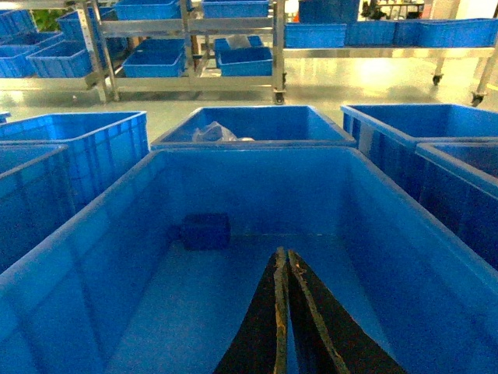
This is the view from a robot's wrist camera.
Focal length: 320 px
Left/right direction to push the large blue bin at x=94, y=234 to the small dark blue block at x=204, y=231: right.
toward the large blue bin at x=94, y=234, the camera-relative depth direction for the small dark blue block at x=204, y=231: closer
